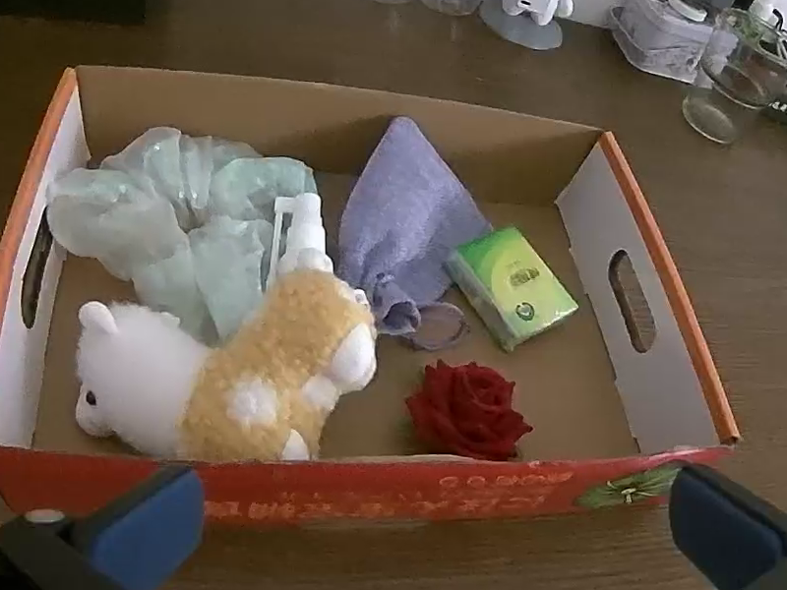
Q: Which side of the image should the plush alpaca move toward to become horizontally centred?
A: right
Q: To put the orange cardboard box at (671, 379) at the white spray bottle, which way in the frame must it move? Answer with up or down.
A: up
Q: is a 3 centimeters opening between the fingers wide enough for the green tissue pack? Yes or no?
A: no
Q: Determine whether the green tissue pack is down or up from the orange cardboard box at (671, 379) in the image.
A: up
Q: On the image's horizontal axis, does the orange cardboard box at (671, 379) fall left or right of the purple cloth at (409, 211)?
A: right
Q: Toward the white spray bottle at (298, 230), how far does the plush alpaca at (239, 368) need to go in each camera direction: left/right, up/down, forward/back? In cm, please. Use signs: + is right and up and forward.
A: 0.8, 6.3, 8.5
Q: Relative to the green tissue pack, which way is the orange cardboard box at (671, 379) in the photo: right or left?
A: right
